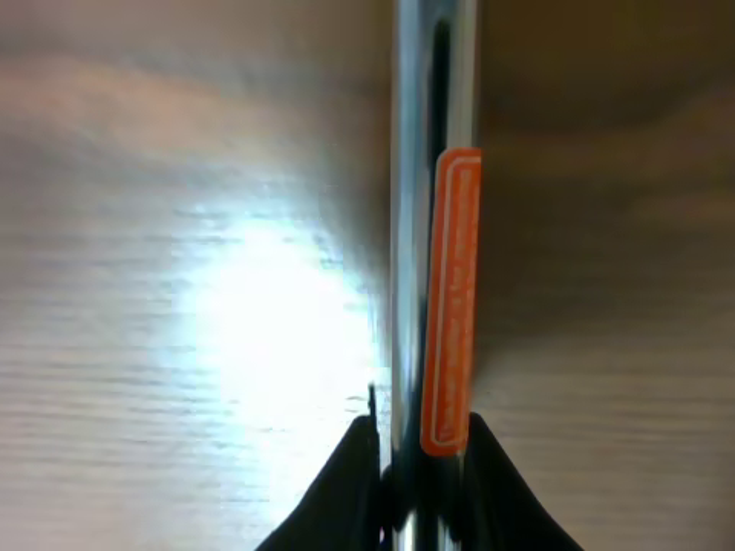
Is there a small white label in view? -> no
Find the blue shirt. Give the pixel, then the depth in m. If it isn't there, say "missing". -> missing
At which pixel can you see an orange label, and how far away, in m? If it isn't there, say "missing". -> 454,291, 0.062 meters
